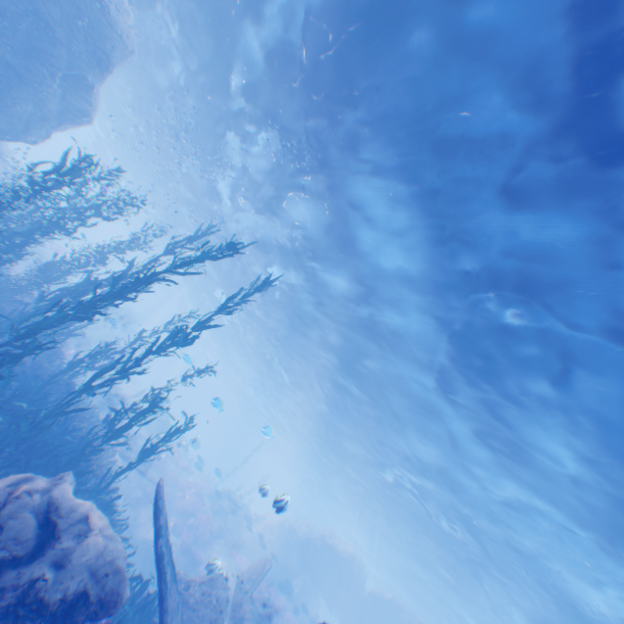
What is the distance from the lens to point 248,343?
32910mm

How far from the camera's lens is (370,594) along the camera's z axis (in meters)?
26.6

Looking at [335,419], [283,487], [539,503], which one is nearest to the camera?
[539,503]

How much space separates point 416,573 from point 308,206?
35.1m

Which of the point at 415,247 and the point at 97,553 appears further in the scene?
the point at 415,247

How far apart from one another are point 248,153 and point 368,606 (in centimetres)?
3505

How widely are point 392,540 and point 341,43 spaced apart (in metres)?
37.2

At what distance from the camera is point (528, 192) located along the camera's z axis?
760 centimetres

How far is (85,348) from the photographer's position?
1067 inches

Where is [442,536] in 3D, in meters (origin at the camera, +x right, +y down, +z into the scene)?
(8.86, 15.26, 21.27)

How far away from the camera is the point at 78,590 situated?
4.79 metres

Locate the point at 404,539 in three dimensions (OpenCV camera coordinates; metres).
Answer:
(8.09, 19.98, 27.50)

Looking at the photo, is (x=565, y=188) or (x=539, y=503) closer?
(x=565, y=188)

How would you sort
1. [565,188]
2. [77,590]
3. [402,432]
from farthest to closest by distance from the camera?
[402,432]
[565,188]
[77,590]

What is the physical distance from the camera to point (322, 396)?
24.7 m

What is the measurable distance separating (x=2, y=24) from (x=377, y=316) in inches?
663

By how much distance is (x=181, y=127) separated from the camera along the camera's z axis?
63.8 feet

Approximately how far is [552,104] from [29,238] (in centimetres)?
1427

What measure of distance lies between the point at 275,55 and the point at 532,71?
8595 millimetres

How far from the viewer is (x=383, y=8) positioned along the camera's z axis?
7.93 meters

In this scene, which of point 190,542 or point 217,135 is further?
point 190,542

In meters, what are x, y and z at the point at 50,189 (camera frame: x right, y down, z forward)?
(-6.62, -3.10, 7.95)

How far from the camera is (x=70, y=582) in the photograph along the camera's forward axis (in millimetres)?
4701
